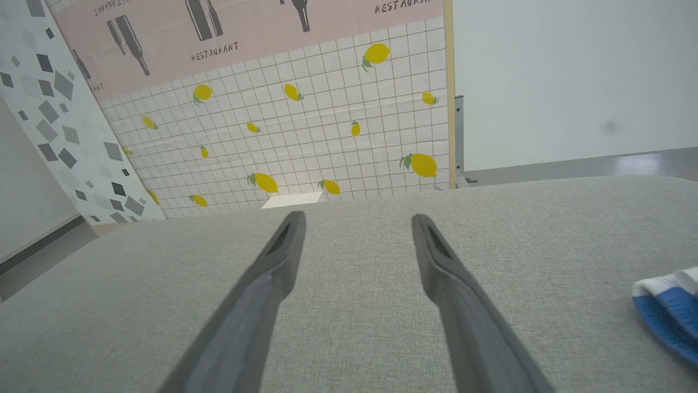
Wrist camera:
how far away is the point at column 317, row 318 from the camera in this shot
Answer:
about 0.237m
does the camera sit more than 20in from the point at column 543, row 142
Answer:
yes
